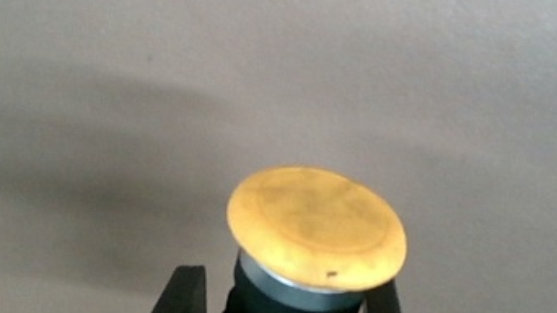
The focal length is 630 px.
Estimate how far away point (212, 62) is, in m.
0.23
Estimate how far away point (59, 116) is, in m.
0.22
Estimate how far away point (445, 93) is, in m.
0.24
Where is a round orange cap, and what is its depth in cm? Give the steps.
Location: (315, 229)
Endpoints: (230, 200), (405, 258)
Size in pixels = √((405 - 230)² + (258 - 200)²) = 184 px
True size ≈ 3.7 cm
Distance from the camera = focal length × true size / size in pixels = 630 × 3.7 / 184 = 12.7 cm
